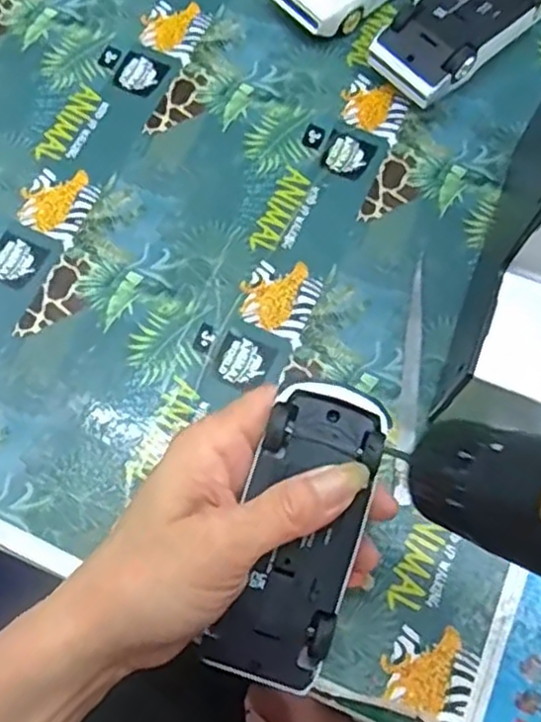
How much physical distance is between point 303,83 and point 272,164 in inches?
2.46

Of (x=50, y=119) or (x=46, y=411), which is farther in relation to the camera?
(x=50, y=119)

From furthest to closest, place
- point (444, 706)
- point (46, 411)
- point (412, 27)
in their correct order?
point (412, 27), point (46, 411), point (444, 706)

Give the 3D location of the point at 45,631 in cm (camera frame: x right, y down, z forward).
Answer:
(-8.6, 10.3, 27.5)

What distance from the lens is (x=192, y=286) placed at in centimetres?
39.4

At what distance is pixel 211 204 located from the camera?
411 millimetres

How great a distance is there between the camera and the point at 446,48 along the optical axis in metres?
0.41

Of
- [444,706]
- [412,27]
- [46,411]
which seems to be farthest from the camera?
[412,27]

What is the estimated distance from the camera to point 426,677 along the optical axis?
330 mm

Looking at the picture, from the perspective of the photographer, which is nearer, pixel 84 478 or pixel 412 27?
pixel 84 478

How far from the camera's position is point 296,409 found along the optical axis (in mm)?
304

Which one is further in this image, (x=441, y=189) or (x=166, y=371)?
(x=441, y=189)

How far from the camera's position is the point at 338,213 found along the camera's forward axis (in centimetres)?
41.1

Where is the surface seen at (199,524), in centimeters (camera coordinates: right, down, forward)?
(-2.7, 6.1, 26.7)

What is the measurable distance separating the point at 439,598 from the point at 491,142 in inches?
10.55

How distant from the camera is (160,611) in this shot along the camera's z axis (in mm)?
264

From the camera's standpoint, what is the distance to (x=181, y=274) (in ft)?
1.30

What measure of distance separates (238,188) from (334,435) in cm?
18.2

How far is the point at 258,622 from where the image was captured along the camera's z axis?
11.71 inches

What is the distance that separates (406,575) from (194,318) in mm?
171

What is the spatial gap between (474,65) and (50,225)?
266mm

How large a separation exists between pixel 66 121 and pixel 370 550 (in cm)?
30.7

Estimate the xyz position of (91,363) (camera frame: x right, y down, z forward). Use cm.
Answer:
(-9.5, 0.1, 37.8)
